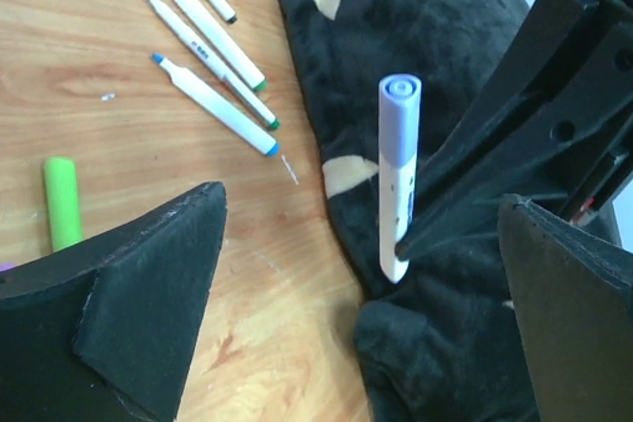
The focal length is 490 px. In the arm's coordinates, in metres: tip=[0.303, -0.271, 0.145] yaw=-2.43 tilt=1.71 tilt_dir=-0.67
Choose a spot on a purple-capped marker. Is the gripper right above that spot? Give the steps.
Purple-capped marker: at (400, 89)
Spot straight below the gripper: (85, 336)
Offset right in the picture ≈ -0.019 m, ignoring height (the point only appears right of the landing spot because of the viewpoint)
Offset up in the picture ≈ 0.013 m
Picture right, in the arm's axes = (cos(yaw), sin(yaw)) = (cos(-2.43), sin(-2.43)) = (-0.757, -0.653)
Picture up, in the arm's axes = (-sin(yaw), cos(yaw)) = (0.653, -0.757)
Move = offset right * picture right + offset up * picture up = -0.019 * (-0.757, -0.653) + 0.013 * (0.653, -0.757) = (0.023, 0.003) m
Target = tip + move = (0.303, -0.271) + (0.023, 0.003) = (0.326, -0.268) m
Distance to move = sqrt(0.023^2 + 0.003^2) = 0.023 m
Lined up (within 0.02 m)? 0.023 >= 0.02, so no
